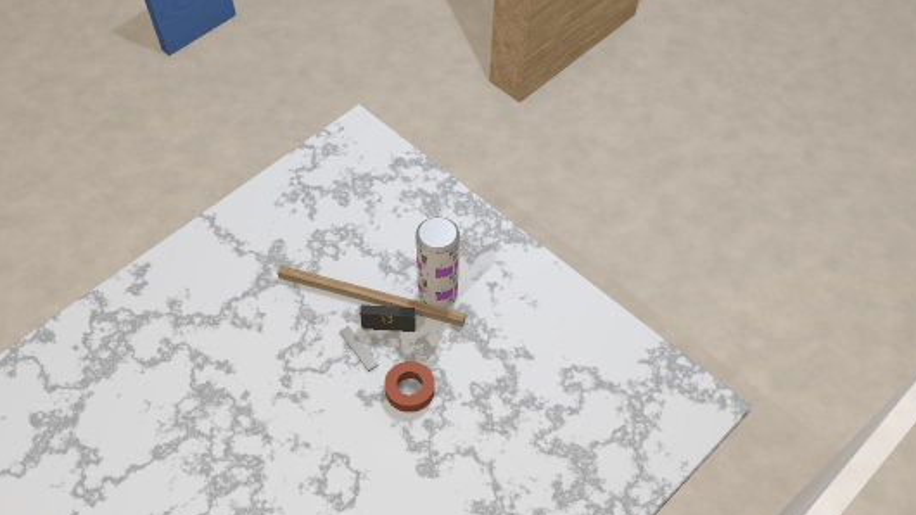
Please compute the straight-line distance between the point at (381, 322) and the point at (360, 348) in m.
0.042 m
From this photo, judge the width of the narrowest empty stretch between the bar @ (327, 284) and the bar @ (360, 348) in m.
0.044 m
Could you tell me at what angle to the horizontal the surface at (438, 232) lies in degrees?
0°
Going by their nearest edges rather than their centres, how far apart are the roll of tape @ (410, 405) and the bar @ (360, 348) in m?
0.022 m
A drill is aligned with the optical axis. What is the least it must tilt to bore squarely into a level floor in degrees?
36°
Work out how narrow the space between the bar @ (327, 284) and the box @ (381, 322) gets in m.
0.013 m
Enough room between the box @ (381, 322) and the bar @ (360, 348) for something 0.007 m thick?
yep
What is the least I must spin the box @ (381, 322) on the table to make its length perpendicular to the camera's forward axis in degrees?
3°
